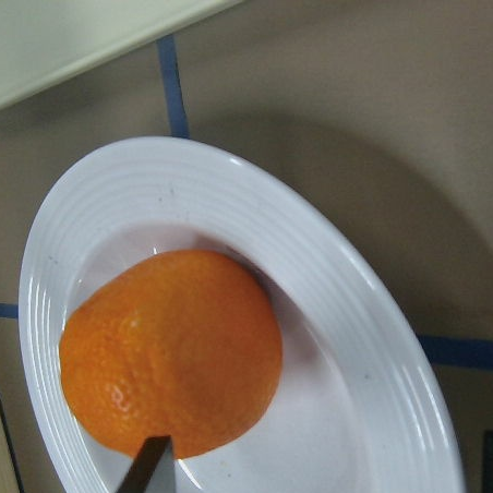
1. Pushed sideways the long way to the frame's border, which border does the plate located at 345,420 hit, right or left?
left
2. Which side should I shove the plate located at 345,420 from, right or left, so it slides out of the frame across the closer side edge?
left
